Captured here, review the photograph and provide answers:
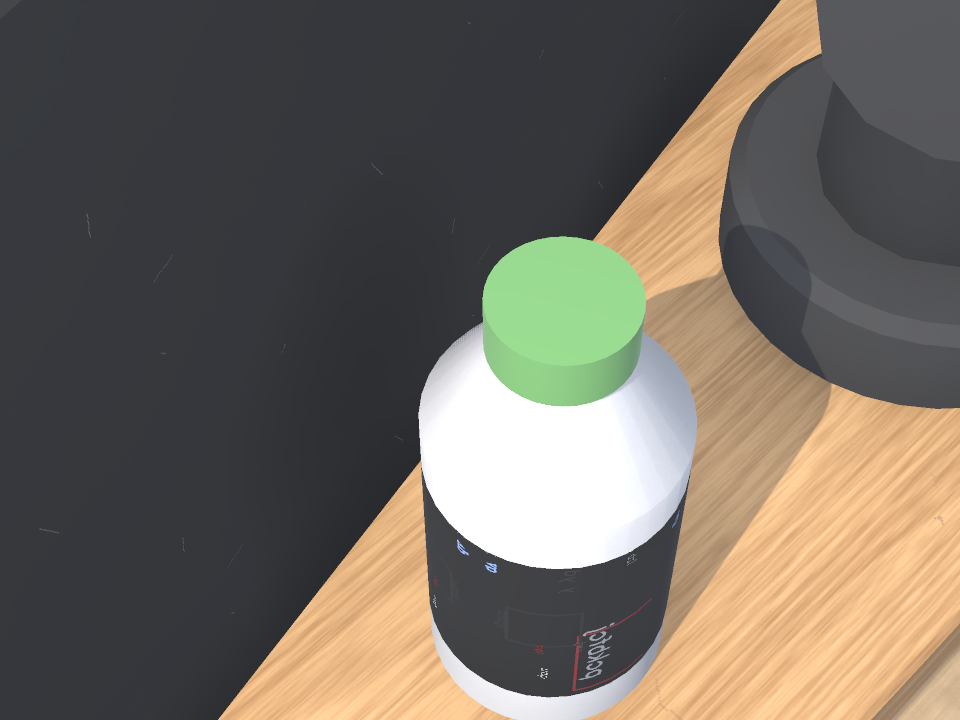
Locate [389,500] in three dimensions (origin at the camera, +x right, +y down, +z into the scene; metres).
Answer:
(-0.023, 0.036, 0.434)

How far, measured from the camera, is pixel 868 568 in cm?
42.2

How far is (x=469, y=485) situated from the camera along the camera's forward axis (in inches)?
12.96

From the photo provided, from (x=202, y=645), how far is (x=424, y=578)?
6.9cm

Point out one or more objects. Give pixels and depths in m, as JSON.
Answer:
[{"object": "bottle", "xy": [554, 485], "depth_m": 0.323}]

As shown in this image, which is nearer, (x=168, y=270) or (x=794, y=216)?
(x=168, y=270)

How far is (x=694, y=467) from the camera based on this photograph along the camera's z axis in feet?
1.441

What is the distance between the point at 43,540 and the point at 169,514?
0.040m

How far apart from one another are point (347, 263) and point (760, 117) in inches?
6.39

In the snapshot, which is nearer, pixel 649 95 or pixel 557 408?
pixel 557 408

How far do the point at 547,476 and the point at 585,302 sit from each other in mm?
35

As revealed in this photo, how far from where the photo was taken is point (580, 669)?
0.376 meters

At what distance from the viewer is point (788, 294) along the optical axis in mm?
438

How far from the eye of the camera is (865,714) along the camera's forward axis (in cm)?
40.0

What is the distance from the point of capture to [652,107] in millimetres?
476

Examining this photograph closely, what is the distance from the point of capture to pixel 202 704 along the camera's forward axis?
1.268 ft

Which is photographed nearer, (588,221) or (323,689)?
(323,689)

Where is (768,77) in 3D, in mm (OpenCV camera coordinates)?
(88, -87, 521)
